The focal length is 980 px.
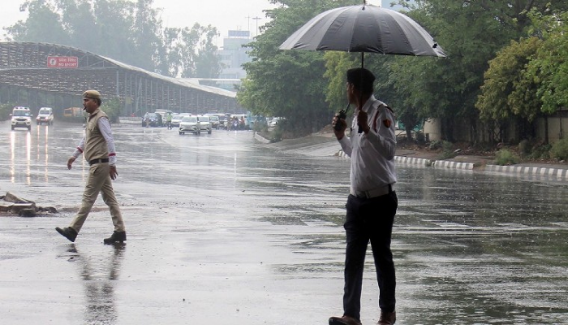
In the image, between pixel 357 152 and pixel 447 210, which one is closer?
pixel 357 152

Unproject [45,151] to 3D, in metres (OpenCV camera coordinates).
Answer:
(-9.61, -0.44, 39.69)

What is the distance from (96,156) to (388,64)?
3705 centimetres

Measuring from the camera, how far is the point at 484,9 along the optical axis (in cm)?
4078

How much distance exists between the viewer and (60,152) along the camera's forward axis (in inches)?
1554

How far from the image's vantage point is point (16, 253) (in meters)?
10.7

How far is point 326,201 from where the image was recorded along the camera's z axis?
18.5 metres

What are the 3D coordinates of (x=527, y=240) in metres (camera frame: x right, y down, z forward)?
(3.10, 1.00, 12.55)

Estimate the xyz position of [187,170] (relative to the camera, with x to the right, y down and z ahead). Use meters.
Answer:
(-2.83, 0.23, 28.95)

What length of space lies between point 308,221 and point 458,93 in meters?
29.1

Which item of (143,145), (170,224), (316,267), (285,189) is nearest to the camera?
(316,267)

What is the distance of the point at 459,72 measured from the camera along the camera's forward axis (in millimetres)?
41344

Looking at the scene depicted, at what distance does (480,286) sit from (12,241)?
5751mm

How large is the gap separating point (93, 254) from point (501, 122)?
110 feet

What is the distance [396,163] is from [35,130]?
4325 centimetres

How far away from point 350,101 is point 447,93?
1418 inches

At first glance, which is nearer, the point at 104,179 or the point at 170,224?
the point at 104,179

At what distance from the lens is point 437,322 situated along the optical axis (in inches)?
288

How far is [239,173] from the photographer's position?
2783 cm

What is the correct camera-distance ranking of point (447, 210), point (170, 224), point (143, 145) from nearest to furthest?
point (170, 224)
point (447, 210)
point (143, 145)

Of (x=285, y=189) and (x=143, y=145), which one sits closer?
(x=285, y=189)

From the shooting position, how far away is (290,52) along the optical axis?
216 feet

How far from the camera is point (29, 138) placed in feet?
183
